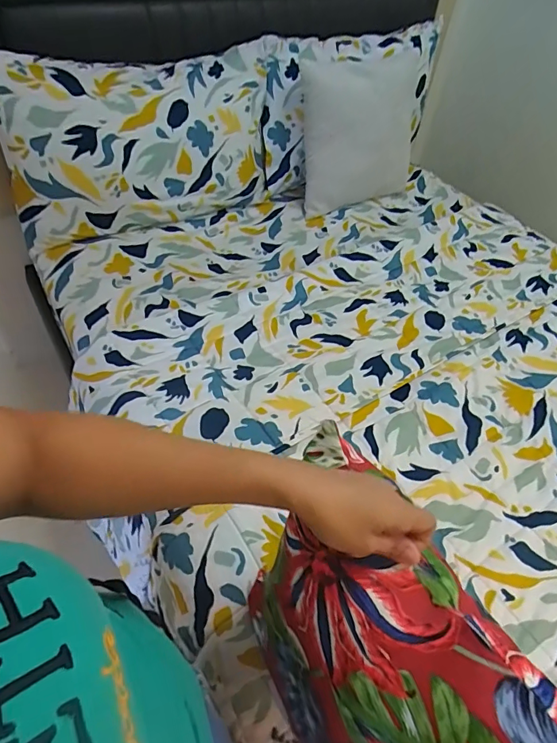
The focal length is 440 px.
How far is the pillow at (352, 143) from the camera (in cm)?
125.4
